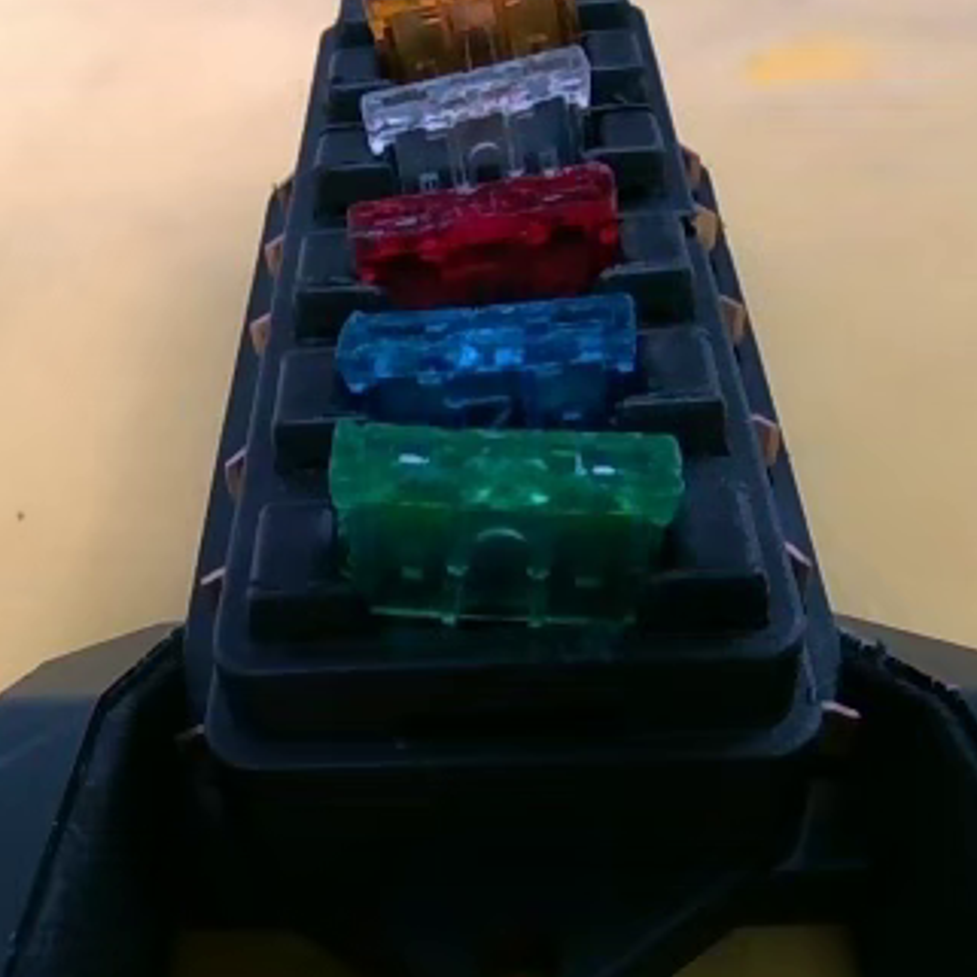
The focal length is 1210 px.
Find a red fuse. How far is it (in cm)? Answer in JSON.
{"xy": [518, 238], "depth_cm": 10.1}
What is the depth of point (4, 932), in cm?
5.9
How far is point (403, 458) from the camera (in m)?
0.075
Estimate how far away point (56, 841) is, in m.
0.064
